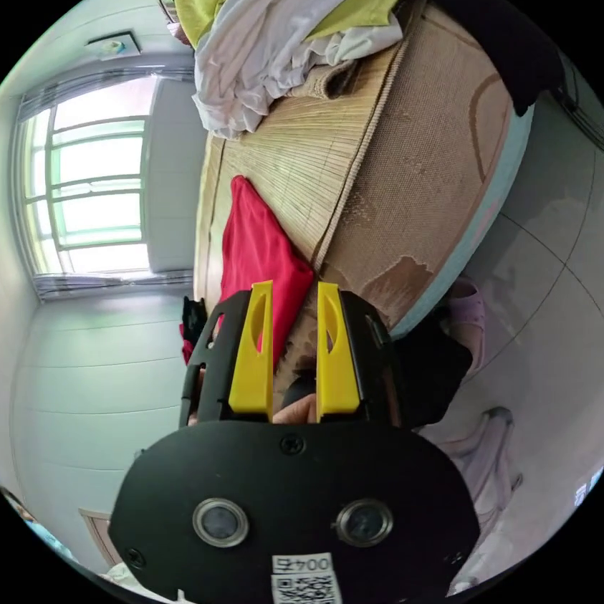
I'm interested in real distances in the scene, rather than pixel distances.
**what is distance between point <344, 270> and point <243, 121>
Tell me briefly.**
Around 0.39 m.

**Say the depth of point <137, 275>. Tell me briefly.**
2.24 m.

**What distance is point <221, 398> from the camera at? Tell me briefly.**
It's about 0.06 m away.

**What's the depth to point <344, 270>? Tell me briefly.**
It's about 0.20 m away.

**Tell me the distance between point <175, 148> and point <187, 223>. Tell me briefly.**
Around 0.94 m.

**camera to point <151, 340> distance pls
Tell me briefly.**
It's 1.95 m away.

